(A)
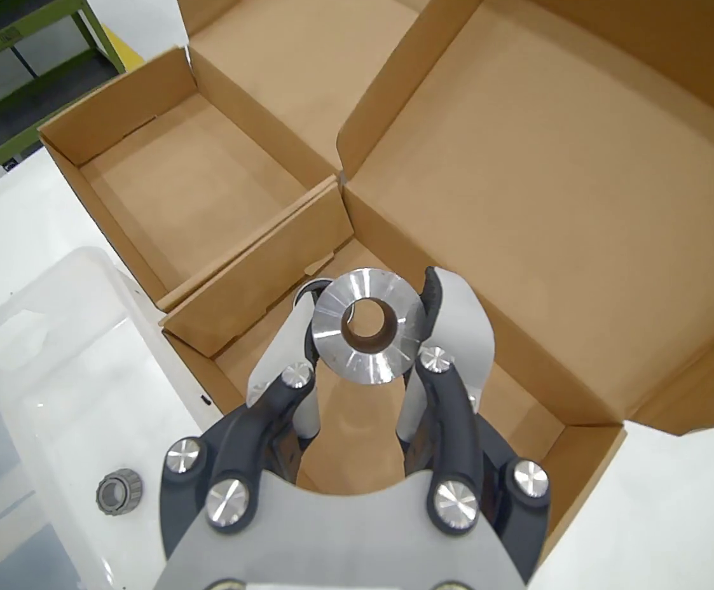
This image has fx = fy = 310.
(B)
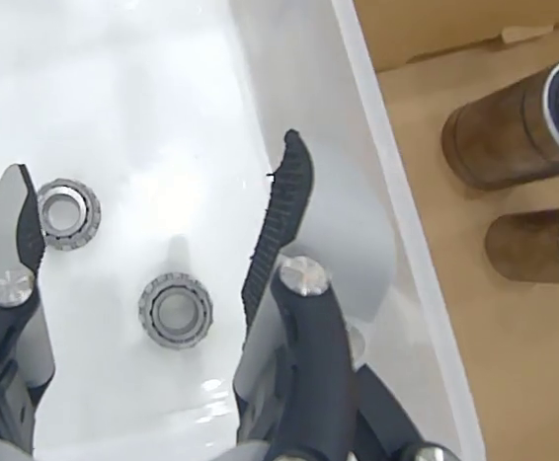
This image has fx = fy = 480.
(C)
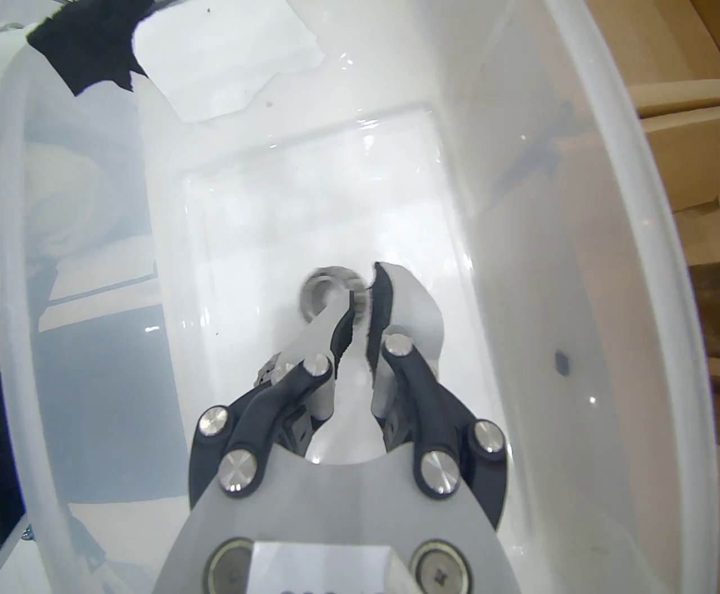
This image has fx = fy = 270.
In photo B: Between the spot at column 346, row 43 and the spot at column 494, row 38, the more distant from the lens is the spot at column 494, row 38.
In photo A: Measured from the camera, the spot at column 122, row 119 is 15.2 in away.
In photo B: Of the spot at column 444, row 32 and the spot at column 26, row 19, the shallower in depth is the spot at column 26, row 19.
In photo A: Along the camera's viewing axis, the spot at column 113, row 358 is 12.1 in out.
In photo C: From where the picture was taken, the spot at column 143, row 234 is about 18.2 in away.
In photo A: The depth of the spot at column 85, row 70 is 45.5 in.
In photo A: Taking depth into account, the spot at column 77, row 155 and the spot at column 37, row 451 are 14.0 in apart.
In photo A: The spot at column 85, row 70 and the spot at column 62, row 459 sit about 64.5 in from each other.
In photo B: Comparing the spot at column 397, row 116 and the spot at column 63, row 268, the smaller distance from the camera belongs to the spot at column 63, row 268.
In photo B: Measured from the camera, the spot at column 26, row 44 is 9.2 in away.
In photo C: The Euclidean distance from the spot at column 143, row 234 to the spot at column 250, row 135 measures 16.3 in.
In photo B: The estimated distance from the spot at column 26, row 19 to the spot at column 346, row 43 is 7.2 in.
